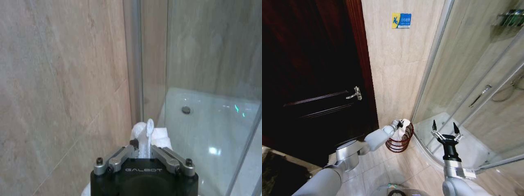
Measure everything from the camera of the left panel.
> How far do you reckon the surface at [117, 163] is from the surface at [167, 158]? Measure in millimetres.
48 mm
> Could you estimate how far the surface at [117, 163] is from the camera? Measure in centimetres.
11.9 cm
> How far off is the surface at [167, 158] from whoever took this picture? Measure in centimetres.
12.9 cm
